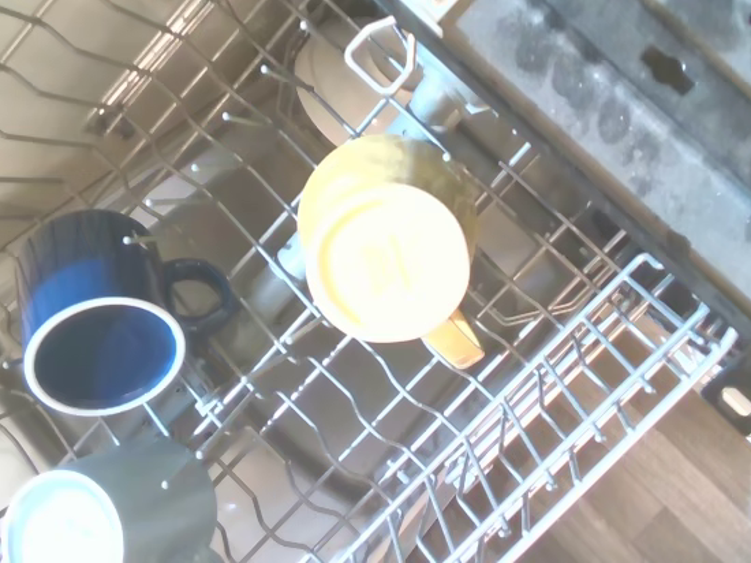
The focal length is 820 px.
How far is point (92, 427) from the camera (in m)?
0.571
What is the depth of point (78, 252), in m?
0.467
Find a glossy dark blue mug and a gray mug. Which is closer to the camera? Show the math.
Glossy dark blue mug: at (96, 331), depth ≈ 47.3 cm
Gray mug: at (109, 509), depth ≈ 42.7 cm
Depths: 42.7 < 47.3
Answer: gray mug
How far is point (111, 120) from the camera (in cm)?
57.9
